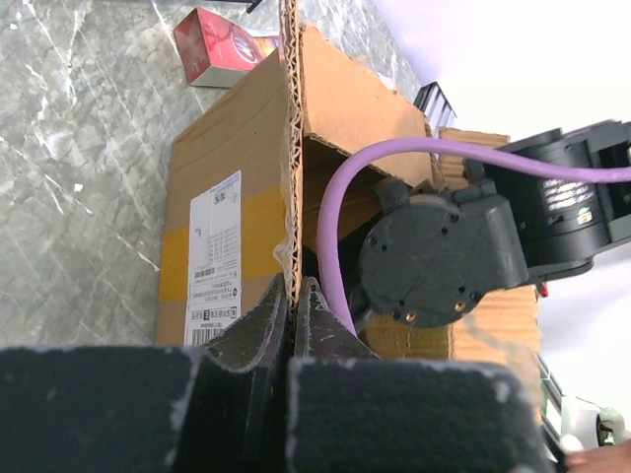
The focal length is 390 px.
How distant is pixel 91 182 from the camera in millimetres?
295

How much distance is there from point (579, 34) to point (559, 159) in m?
0.592

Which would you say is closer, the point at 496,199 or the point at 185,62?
the point at 496,199

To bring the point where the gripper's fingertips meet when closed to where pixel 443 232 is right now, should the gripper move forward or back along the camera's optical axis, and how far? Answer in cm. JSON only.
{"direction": "forward", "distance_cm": 3.4}

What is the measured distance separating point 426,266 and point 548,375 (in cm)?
97.0

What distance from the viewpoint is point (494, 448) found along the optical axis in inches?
1.15

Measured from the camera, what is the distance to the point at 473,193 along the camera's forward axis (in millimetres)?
197

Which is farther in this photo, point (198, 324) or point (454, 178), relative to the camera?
point (454, 178)

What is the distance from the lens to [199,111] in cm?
37.5

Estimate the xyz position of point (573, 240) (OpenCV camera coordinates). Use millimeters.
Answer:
(139, 1, 205)

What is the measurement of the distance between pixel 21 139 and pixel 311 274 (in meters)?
0.224

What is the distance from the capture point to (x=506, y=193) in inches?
8.55

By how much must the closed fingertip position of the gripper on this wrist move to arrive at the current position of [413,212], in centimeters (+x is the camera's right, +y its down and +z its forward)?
(5.4, -3.1, 3.8)

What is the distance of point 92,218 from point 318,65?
0.205m

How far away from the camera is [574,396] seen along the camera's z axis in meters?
0.963

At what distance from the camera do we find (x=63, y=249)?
275 millimetres

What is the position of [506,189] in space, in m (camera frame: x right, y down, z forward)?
(0.108, -0.028, 0.216)

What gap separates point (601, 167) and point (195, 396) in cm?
24.6

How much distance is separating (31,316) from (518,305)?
334mm

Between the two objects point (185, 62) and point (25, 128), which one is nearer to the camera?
point (25, 128)

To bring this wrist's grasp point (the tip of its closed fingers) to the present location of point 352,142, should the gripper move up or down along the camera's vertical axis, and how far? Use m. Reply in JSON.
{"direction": "up", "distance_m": 0.073}

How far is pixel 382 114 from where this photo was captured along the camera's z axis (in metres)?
0.249

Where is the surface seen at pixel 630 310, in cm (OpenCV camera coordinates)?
(79.1, 18.0, 95.4)

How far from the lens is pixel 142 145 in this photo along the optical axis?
329 mm

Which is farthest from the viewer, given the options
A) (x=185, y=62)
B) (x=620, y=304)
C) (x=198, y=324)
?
(x=620, y=304)

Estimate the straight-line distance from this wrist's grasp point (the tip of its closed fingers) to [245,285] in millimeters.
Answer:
68

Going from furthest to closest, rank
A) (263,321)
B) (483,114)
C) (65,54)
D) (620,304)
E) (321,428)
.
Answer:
1. (620,304)
2. (483,114)
3. (65,54)
4. (263,321)
5. (321,428)
